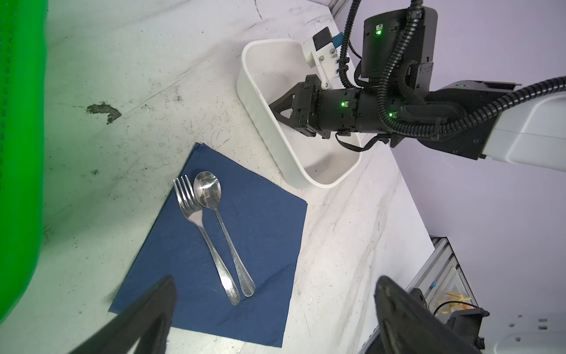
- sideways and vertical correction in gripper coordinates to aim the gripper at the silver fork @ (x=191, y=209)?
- left 10.8cm, down 6.6cm
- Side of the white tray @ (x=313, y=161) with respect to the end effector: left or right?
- right
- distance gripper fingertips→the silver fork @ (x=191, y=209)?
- 19.7cm
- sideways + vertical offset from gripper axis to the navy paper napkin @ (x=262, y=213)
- left 2.1cm, down 9.8cm
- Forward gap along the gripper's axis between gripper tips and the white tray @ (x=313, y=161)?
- 29.8cm
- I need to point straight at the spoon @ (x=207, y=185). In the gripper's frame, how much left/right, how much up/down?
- left 8.8cm, down 3.9cm
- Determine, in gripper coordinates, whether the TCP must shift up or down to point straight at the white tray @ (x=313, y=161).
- down
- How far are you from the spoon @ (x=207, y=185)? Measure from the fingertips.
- 19.1cm
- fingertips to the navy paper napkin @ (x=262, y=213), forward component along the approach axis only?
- 18.7cm
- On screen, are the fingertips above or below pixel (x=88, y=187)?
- below
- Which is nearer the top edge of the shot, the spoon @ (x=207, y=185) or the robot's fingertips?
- the spoon @ (x=207, y=185)
